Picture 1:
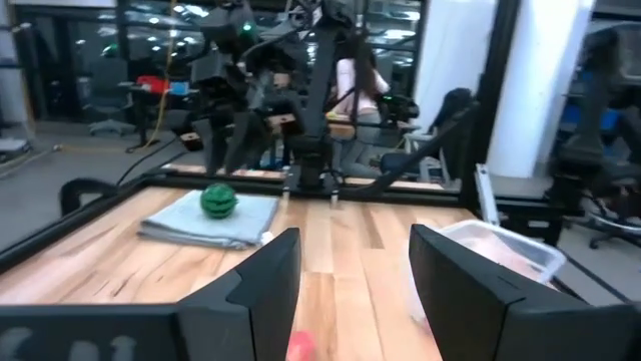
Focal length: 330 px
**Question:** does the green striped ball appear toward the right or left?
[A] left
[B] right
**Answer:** [A] left

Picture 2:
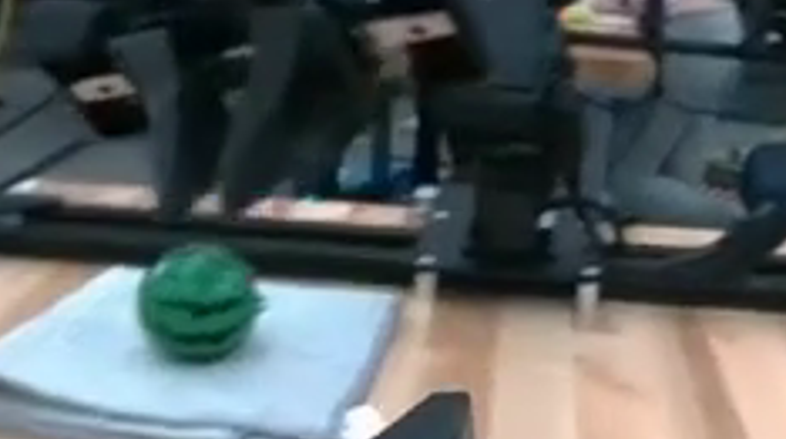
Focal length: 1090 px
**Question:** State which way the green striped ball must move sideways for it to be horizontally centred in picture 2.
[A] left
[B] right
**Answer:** [B] right

